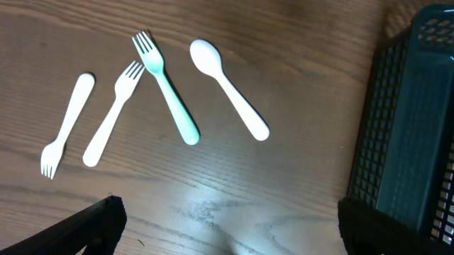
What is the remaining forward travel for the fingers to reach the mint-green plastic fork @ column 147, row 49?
25.0 centimetres

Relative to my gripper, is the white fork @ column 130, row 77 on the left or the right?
left

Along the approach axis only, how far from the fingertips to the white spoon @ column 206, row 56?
24.3 centimetres

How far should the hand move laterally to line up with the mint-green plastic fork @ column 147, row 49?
10.9 centimetres left

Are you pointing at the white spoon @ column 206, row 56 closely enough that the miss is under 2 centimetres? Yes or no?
no

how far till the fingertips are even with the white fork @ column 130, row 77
23.7 centimetres

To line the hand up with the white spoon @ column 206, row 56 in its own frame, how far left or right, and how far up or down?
3.0 centimetres left, then 2.3 centimetres up

